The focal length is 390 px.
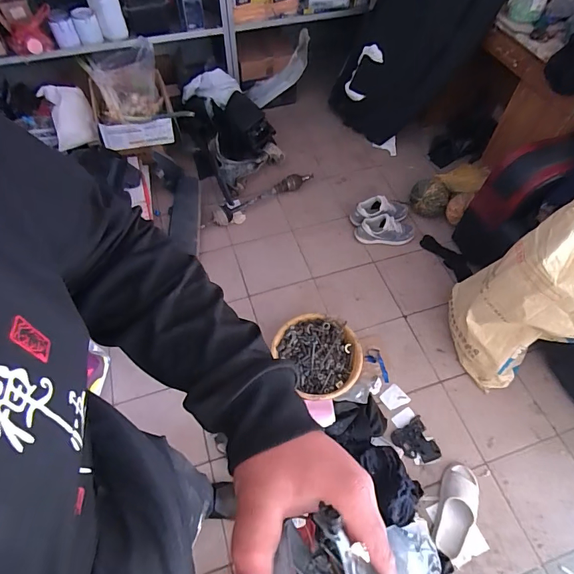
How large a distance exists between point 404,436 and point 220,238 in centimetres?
118.6

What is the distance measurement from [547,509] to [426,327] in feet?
2.32

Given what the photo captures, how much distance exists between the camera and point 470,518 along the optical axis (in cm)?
122.6

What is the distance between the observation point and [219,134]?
2.04 m

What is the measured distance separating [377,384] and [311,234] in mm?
760

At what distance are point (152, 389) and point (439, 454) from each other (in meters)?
1.04

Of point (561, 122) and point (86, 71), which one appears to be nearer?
point (561, 122)

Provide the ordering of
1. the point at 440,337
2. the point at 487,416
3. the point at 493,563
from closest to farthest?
the point at 493,563
the point at 487,416
the point at 440,337

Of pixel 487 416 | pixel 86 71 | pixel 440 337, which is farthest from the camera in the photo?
pixel 86 71

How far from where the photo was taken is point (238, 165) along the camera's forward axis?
6.345 ft

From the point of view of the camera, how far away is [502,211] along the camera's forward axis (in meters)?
1.61

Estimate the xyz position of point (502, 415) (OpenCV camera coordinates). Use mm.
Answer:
(785, 468, 1419)

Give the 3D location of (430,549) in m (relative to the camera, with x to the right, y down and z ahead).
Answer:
(0.408, 0.747, 1.114)

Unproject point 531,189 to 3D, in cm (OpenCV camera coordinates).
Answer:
(93.4, -37.3, 148.2)

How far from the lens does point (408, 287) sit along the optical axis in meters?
1.71

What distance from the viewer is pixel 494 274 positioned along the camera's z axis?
1313 millimetres

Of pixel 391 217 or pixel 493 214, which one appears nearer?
pixel 493 214

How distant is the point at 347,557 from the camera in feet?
0.81

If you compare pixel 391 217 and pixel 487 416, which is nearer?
pixel 487 416

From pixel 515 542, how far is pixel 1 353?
1.55m

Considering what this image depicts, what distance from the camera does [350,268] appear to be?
5.782 ft

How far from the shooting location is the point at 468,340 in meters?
1.42

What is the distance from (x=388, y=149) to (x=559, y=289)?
4.231ft
